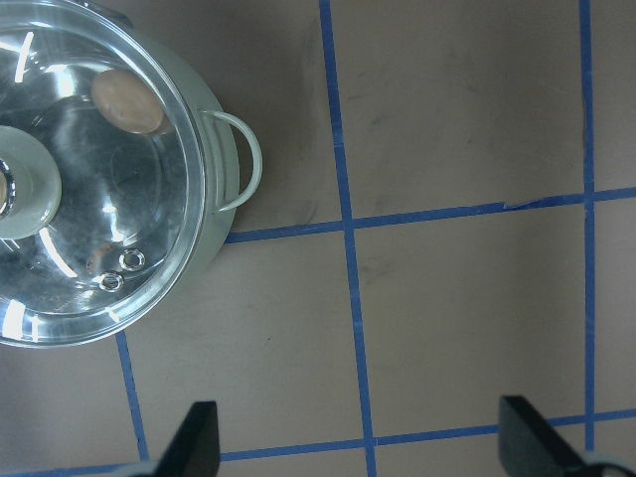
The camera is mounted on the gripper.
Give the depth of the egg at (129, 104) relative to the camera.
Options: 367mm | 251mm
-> 367mm
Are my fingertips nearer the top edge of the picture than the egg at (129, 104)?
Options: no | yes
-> no
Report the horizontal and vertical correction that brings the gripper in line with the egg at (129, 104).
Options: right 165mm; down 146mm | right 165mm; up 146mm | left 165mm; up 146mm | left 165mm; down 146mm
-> left 165mm; up 146mm
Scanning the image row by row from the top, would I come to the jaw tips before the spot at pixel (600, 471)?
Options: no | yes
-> yes
